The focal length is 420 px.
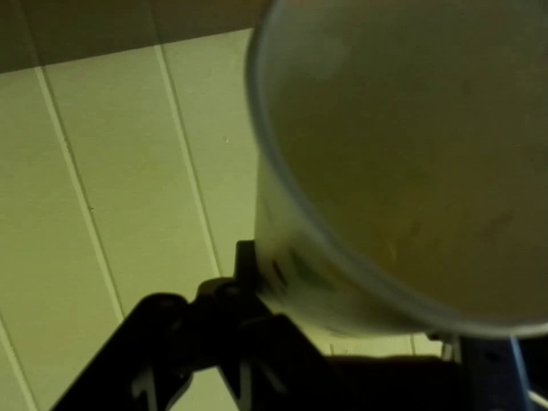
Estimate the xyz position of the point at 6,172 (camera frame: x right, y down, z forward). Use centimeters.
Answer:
(-18.7, -2.3, 28.4)

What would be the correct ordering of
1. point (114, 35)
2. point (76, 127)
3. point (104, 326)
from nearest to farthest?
point (114, 35), point (76, 127), point (104, 326)

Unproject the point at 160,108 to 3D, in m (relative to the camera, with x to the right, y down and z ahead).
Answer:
(-0.083, -0.071, 0.301)

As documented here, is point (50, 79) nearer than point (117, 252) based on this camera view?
Yes

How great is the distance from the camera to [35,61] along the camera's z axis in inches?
10.47

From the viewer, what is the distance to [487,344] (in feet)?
0.297

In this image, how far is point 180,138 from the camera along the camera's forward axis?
308 mm

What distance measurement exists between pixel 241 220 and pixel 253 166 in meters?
0.044

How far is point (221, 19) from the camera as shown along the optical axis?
288 millimetres

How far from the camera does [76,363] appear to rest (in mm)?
319

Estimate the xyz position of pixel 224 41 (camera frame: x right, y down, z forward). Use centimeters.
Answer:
(-3.6, -11.9, 30.3)

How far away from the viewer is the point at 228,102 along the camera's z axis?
12.27 inches

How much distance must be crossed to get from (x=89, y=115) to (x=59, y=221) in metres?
0.080

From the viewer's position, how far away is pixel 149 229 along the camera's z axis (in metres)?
0.314

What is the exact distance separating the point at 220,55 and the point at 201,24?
2.6 cm

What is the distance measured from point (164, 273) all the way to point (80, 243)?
6.5 centimetres

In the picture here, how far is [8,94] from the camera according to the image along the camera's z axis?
0.276m

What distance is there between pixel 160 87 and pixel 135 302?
0.540 feet

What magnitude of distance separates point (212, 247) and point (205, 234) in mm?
12

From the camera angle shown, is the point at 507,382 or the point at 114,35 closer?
the point at 507,382

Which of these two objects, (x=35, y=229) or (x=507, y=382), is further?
(x=35, y=229)

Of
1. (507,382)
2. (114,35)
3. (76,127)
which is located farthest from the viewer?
(76,127)

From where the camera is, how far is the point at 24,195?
0.950 feet
